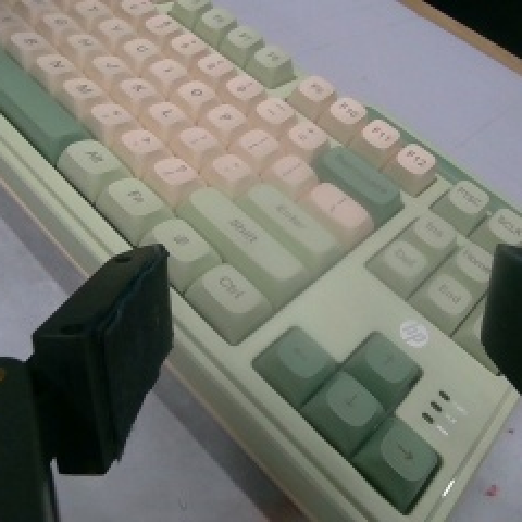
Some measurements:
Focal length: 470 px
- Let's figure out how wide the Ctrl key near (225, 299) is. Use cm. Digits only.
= 2.2
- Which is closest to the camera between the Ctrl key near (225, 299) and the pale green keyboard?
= Ctrl key
